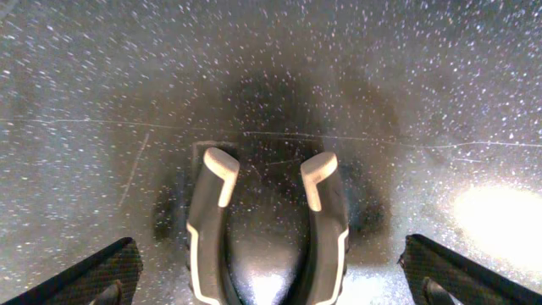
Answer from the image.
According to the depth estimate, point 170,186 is 10.3 centimetres from the camera.
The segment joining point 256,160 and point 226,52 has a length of 4.0 centimetres.
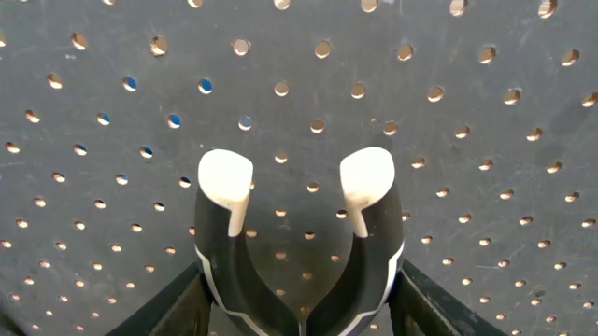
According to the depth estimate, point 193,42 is 9.7 centimetres from the camera.
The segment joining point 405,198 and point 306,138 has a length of 4.8 centimetres.
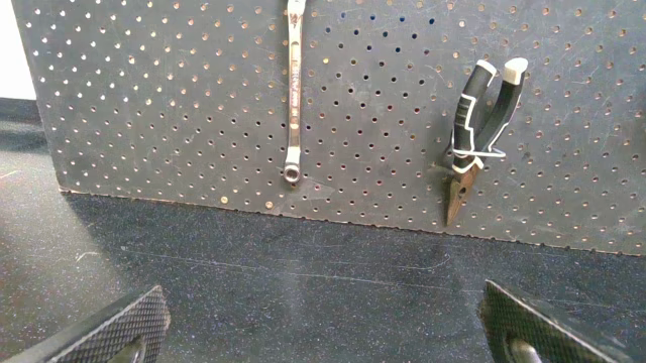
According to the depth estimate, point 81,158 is 37.9 centimetres from the camera.
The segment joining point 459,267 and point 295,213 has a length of 17.8 centimetres.
